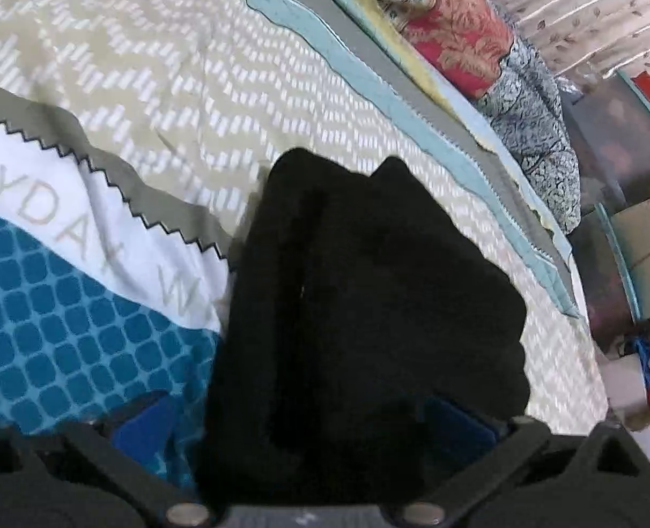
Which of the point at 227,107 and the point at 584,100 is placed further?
the point at 584,100

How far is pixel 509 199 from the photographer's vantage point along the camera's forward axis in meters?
0.61

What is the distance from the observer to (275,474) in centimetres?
11.4

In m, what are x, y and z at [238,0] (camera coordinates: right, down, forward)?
(-0.073, -0.242, 0.298)

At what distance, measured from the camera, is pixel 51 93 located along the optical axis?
134 millimetres

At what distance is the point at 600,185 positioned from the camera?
3.209 ft

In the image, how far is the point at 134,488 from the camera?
60 millimetres

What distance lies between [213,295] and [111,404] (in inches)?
2.52

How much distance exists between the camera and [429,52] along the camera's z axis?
59.8cm

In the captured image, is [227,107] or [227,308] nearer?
[227,308]

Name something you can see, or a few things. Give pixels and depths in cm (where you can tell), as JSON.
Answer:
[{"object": "bed", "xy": [134, 67], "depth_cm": 17.4}, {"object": "black pants", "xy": [365, 309]}]

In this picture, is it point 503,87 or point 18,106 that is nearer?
point 18,106

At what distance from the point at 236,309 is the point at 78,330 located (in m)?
0.07

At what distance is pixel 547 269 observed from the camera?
62.6cm

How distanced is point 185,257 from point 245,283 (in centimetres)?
2.8

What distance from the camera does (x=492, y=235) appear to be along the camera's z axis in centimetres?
45.2

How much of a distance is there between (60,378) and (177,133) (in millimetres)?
129

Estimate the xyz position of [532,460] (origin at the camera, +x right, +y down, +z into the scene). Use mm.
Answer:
(48, 43, 73)
